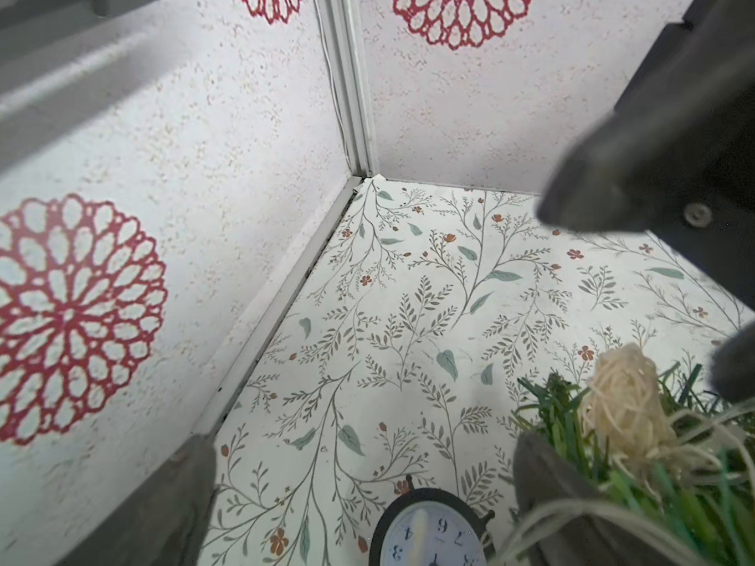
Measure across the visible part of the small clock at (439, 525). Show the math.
Real span: about 7.7 cm
Edges: (376, 525), (486, 525)
Apparent span = 486 - 376 = 110 px
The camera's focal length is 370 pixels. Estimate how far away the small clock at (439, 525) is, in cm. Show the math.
Depth = focal length * real span / apparent span = 370 * 7.7 / 110 = 25.9 cm
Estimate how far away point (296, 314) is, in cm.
45.2
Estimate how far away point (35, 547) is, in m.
0.27
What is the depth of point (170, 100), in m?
0.31
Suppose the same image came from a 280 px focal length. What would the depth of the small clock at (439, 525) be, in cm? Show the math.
Depth = focal length * real span / apparent span = 280 * 7.7 / 110 = 19.6 cm
